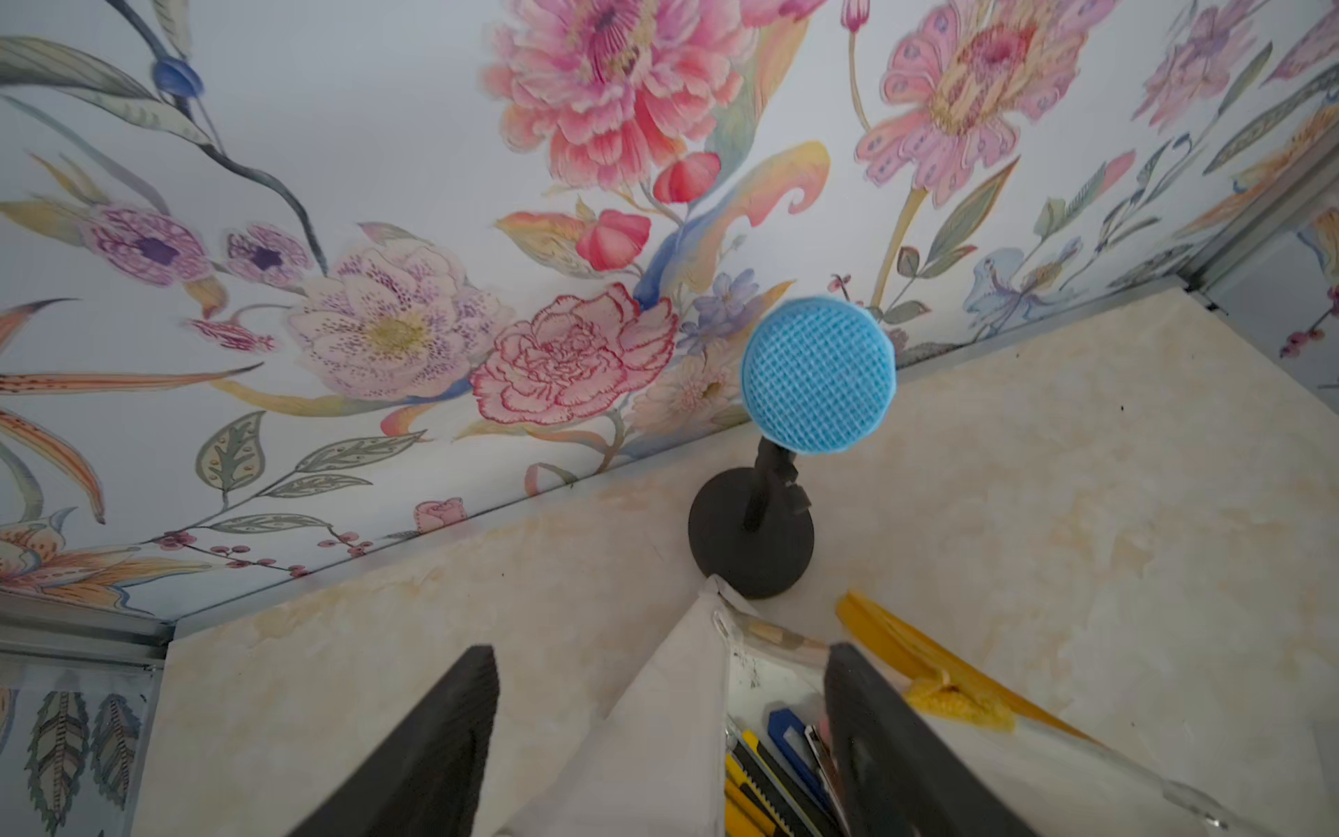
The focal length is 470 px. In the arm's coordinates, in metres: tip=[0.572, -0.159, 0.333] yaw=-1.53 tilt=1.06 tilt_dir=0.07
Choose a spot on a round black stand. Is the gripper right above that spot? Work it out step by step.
Round black stand: at (760, 562)
Going straight down, the gripper lands at: (685, 727)
Error right in the image ≈ 0.068 m
Error up in the image ≈ 0.110 m
Image right, in the arm's axes = (cos(yaw), sin(yaw)) = (cos(-1.53), sin(-1.53)) = (0.041, -0.999)
Image up, in the arm's axes = (-sin(yaw), cos(yaw)) = (0.999, 0.041)
Move = error right × image right + error up × image up = 0.068 × (0.041, -0.999) + 0.110 × (0.999, 0.041) = (0.113, -0.063) m
Target = tip + move = (0.572, -0.159) + (0.113, -0.063) = (0.685, -0.222) m
Length of the move = √(0.113² + (-0.063)²) = 0.129 m
Lined up (within 0.02 m)? 0.129 ≥ 0.02, so no
